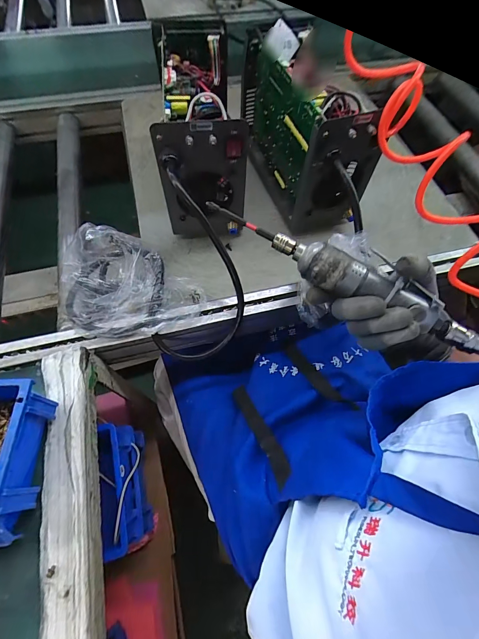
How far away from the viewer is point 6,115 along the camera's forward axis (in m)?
0.741

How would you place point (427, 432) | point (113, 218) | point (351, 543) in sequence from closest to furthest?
1. point (351, 543)
2. point (427, 432)
3. point (113, 218)

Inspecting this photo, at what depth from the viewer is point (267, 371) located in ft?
1.859

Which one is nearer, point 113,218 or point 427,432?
point 427,432

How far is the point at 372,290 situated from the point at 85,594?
42.2cm

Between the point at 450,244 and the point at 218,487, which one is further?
the point at 450,244

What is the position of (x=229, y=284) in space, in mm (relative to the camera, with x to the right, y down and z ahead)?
(-16, -57, 513)

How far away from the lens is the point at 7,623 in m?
0.310

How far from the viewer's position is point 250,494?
1.322ft

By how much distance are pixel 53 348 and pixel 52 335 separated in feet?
0.079

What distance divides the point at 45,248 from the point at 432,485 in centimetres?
167.3

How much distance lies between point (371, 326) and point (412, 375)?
0.222 feet

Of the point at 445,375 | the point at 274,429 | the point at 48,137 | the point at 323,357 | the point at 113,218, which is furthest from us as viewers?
the point at 113,218

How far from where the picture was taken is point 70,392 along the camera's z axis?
40.9 cm

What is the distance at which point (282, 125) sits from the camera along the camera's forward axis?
51.1cm

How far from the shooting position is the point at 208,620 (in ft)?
2.838

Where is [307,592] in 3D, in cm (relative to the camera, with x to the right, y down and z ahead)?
(4.7, 18.7, 21.1)

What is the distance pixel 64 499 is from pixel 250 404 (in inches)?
10.91

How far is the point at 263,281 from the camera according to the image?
522mm

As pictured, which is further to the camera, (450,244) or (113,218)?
(113,218)

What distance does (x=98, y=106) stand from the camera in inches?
30.60

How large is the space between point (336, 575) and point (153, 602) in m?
0.588

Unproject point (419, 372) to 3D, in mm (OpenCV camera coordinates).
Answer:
(177, 52, 304)
